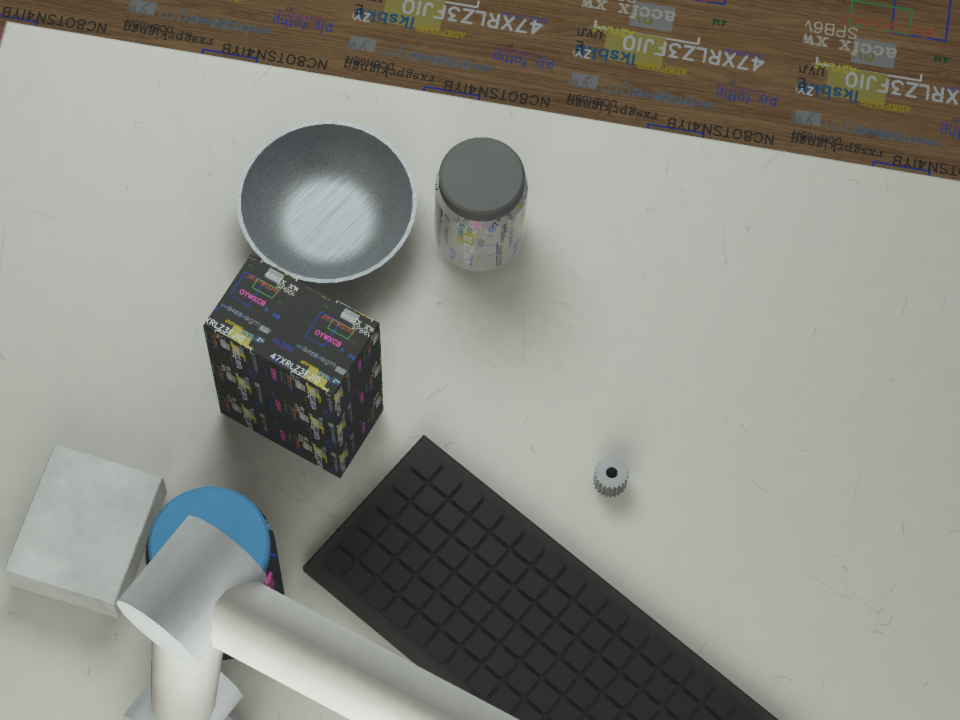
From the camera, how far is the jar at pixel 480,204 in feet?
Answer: 6.0 feet
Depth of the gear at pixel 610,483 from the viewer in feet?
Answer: 6.0 feet
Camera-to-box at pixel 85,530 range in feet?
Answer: 5.9 feet
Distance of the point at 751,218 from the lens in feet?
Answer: 6.3 feet
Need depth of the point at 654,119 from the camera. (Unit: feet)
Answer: 8.8 feet
